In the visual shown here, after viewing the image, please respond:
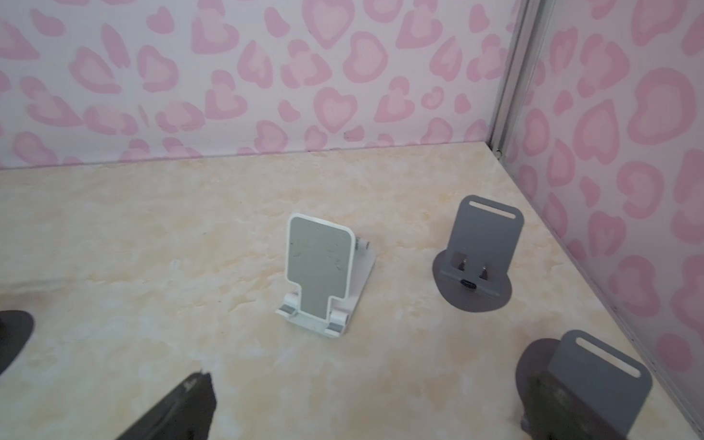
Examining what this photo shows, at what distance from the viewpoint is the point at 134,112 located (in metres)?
0.523

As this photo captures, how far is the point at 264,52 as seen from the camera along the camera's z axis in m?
0.480

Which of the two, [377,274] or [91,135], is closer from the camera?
[377,274]

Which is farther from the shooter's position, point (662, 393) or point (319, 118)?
point (319, 118)

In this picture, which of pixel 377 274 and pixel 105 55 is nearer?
pixel 377 274

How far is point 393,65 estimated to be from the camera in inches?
19.79

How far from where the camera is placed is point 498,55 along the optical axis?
1.644 feet

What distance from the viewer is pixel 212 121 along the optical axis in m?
0.541

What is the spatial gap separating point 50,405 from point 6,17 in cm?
46.8

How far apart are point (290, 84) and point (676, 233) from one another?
514 millimetres

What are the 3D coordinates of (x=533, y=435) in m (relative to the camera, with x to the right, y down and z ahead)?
(0.051, 0.056, 0.090)

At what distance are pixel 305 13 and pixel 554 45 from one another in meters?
0.361

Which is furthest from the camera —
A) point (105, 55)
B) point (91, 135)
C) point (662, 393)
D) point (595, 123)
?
point (91, 135)

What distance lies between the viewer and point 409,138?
0.585m

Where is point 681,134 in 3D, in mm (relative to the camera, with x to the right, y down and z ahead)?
(319, -78, 295)

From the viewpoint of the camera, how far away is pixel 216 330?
1.067 feet

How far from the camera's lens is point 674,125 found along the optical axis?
0.300 meters

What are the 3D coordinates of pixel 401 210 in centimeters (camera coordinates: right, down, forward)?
(6.9, -1.3, 43.9)

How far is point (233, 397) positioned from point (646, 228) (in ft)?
1.451

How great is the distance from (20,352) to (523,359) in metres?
0.462

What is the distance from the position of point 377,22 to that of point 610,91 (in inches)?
12.39

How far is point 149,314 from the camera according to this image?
13.40 inches

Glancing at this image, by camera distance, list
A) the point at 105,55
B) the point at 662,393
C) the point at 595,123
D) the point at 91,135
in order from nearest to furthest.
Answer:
1. the point at 662,393
2. the point at 595,123
3. the point at 105,55
4. the point at 91,135
